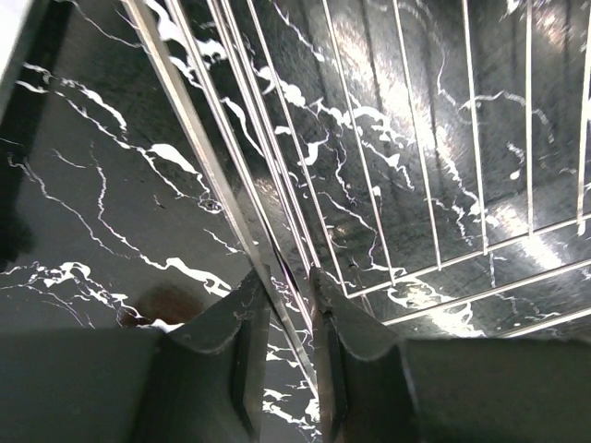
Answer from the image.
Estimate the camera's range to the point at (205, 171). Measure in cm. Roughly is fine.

20 cm.

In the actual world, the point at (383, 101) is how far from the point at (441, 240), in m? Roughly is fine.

0.10 m.

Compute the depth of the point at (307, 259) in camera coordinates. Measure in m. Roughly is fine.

0.24 m.

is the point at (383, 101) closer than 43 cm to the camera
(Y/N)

Y.

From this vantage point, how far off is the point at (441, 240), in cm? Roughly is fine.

24 cm.

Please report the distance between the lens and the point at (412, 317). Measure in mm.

273 mm.

